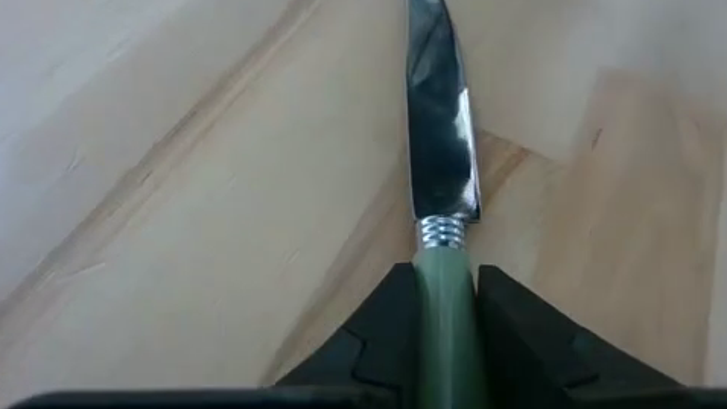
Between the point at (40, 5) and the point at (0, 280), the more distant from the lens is the point at (40, 5).
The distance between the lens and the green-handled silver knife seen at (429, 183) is 11.8 centimetres.
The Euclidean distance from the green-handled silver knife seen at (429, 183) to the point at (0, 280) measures 9.6 centimetres.
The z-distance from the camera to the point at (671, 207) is 12.8 centimetres.
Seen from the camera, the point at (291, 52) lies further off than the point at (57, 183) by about 2.8 centimetres.
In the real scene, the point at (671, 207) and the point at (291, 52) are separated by 11.9 centimetres, point to point.
